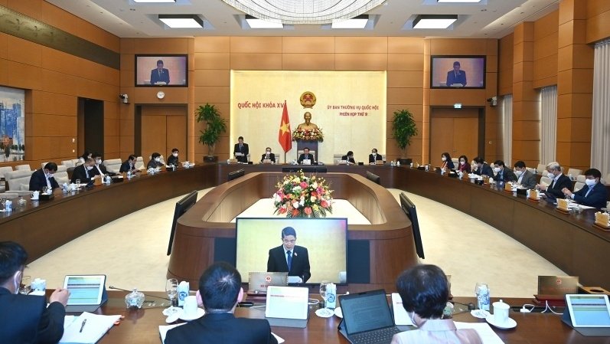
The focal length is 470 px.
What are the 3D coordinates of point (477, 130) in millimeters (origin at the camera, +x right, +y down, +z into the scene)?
(5382, -1286, 14633)

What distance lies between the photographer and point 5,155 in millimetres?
9461

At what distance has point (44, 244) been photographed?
17.6 ft

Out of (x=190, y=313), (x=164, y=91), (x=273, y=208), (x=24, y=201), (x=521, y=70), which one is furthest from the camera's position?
(x=164, y=91)

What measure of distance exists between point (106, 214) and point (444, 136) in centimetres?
1072

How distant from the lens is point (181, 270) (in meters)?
3.79

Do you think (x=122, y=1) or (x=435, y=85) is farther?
(x=435, y=85)

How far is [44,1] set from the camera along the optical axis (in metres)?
10.3

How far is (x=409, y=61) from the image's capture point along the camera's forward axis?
551 inches

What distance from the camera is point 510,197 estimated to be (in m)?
6.57

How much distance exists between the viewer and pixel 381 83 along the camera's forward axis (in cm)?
1435

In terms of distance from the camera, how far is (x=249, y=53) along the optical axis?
14016mm

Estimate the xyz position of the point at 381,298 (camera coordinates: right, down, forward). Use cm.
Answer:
(35, 58, 216)

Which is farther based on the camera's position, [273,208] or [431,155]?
[431,155]

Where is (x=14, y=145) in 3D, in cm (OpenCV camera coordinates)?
(-599, -54, 972)

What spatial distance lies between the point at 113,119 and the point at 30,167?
4059 millimetres

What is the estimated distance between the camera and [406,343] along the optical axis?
58.2 inches

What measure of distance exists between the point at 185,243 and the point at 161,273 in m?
1.21

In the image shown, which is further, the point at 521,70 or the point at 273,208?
the point at 521,70

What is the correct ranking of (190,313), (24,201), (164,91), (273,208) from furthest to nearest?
(164,91) > (273,208) > (24,201) > (190,313)

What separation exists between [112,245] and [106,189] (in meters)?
1.52

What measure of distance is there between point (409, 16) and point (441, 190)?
4068 mm

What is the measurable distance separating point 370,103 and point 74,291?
1264 cm
